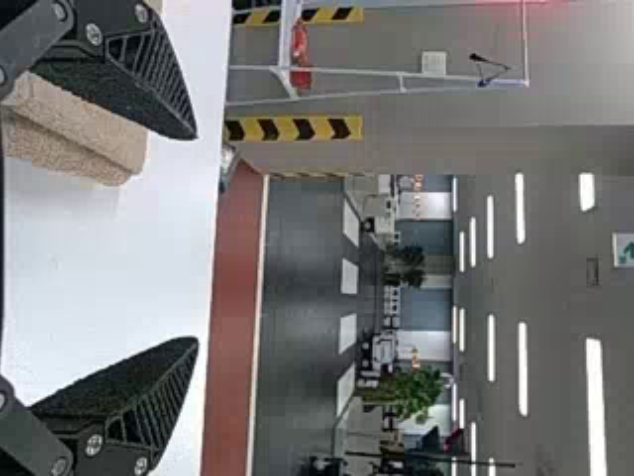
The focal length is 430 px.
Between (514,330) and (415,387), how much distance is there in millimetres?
2908

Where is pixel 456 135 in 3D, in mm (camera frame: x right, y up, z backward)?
(722, 526, -2152)

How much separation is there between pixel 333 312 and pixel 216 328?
3.522 m

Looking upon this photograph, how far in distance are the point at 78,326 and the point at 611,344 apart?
3.920m

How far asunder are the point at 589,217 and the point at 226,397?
11.159 ft

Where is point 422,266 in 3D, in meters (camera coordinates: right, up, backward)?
(2.742, -0.742, -10.857)

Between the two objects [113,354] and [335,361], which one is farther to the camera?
[335,361]

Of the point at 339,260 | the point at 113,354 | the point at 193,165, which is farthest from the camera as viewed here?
the point at 339,260

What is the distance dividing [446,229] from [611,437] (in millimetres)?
7756

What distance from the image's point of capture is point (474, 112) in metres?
2.050

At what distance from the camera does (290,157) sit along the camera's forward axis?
2.648m

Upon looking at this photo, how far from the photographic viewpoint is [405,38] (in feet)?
7.191

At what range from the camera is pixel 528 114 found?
1990 mm

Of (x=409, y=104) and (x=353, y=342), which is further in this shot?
(x=353, y=342)

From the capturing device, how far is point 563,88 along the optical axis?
1.968 metres

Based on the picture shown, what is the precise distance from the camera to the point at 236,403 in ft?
9.291

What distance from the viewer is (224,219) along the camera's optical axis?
2637mm

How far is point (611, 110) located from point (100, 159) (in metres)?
2.288

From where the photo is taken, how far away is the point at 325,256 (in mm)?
5431

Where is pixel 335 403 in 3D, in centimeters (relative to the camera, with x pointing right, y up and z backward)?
(28.7, -240.2, -624.1)

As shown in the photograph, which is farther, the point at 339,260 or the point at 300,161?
the point at 339,260

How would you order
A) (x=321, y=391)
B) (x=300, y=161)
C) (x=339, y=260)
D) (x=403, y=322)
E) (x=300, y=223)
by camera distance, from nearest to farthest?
(x=300, y=161) → (x=300, y=223) → (x=321, y=391) → (x=339, y=260) → (x=403, y=322)

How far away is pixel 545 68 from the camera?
200.2 cm
